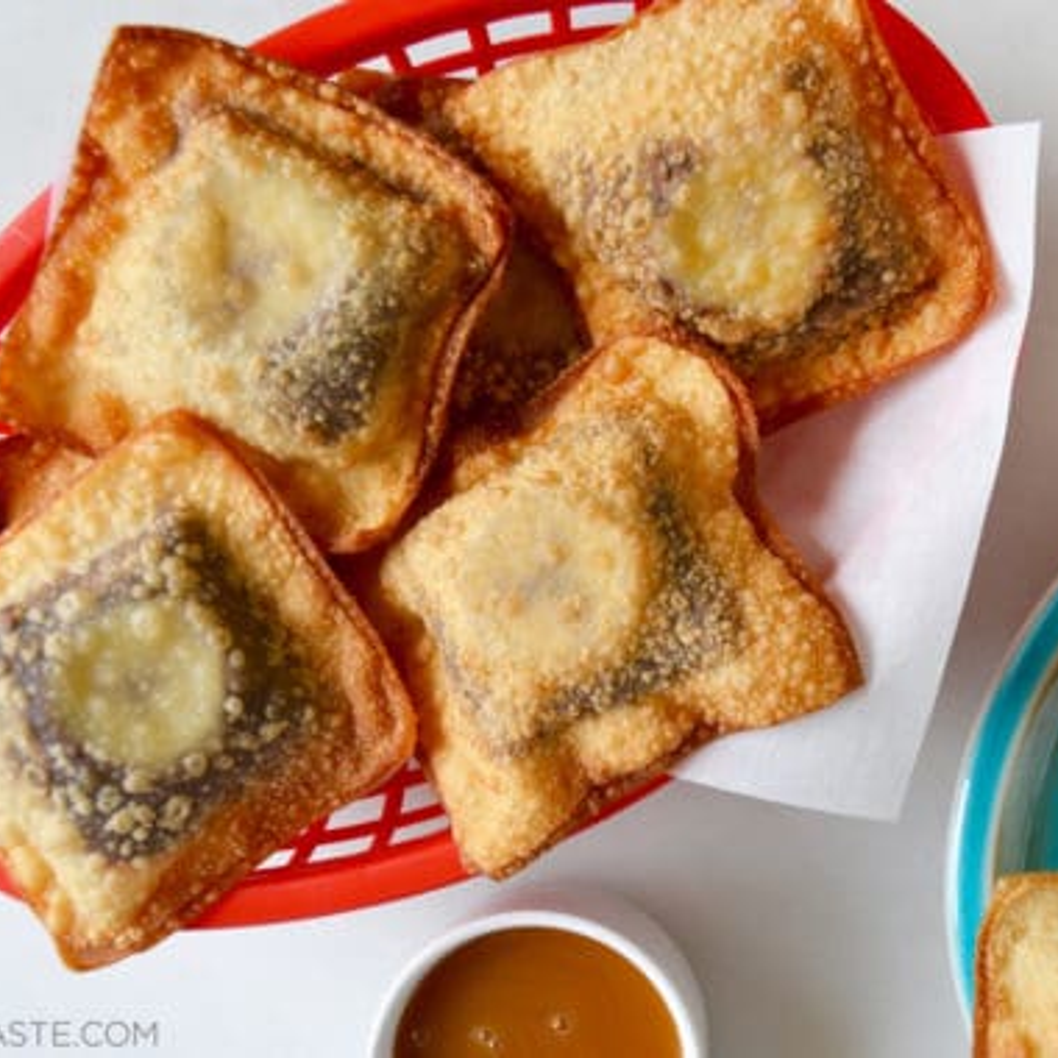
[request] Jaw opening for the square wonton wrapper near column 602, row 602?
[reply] Around 3.4 inches.
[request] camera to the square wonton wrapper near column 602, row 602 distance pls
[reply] Around 20.2 inches.
